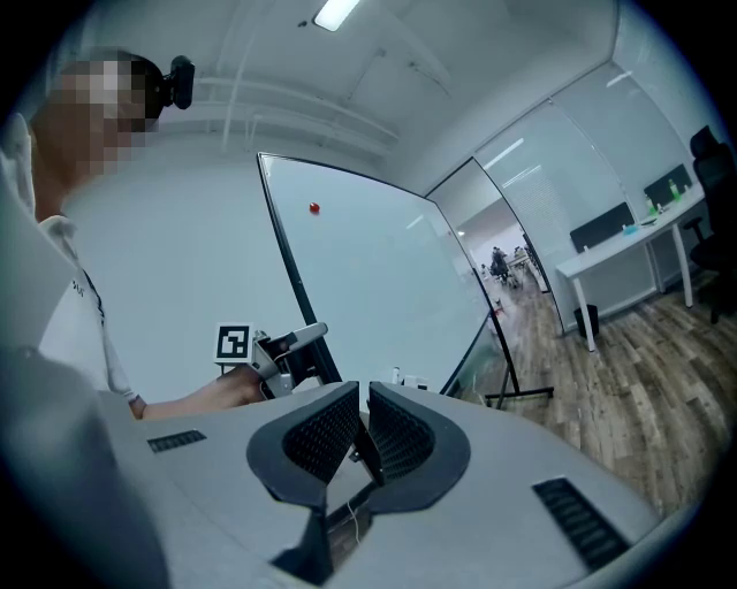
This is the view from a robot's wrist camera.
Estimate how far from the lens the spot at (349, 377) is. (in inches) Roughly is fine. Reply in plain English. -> It's 13 in away.
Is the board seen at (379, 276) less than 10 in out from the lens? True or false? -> False
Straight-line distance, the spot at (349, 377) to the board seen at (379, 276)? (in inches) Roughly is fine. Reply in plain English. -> Approximately 11 in.
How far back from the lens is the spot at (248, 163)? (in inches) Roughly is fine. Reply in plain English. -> Approximately 46 in.
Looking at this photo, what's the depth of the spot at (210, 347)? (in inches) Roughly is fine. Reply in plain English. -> Its depth is about 28 in.
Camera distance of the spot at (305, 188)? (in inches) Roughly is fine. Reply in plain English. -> Somewhere near 18 in.
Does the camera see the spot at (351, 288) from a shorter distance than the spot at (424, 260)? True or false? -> True
